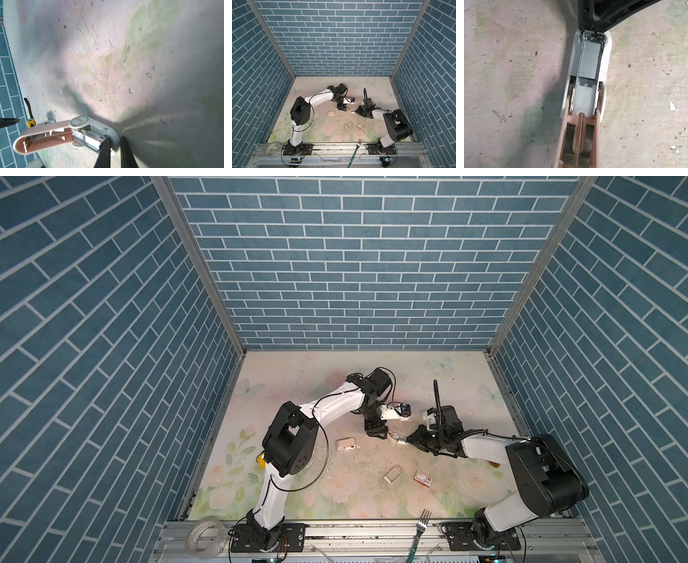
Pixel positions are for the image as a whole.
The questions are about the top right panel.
Query: The point at (x=492, y=129) — depth? Answer in a sentence.
Result: The depth is 16.1 cm.
Query: The point at (x=479, y=130) — depth? Answer in a sentence.
Result: The depth is 16.1 cm.
Query: The point at (x=535, y=147) — depth? Answer in a sentence.
Result: The depth is 16.1 cm.
Query: The staples at pixel (x=591, y=61) — depth? Answer in a sentence.
Result: The depth is 14.4 cm.
Query: The point at (x=557, y=21) — depth? Answer in a sentence.
Result: The depth is 16.0 cm.
Query: The point at (x=633, y=27) — depth? Answer in a sentence.
Result: The depth is 16.0 cm.
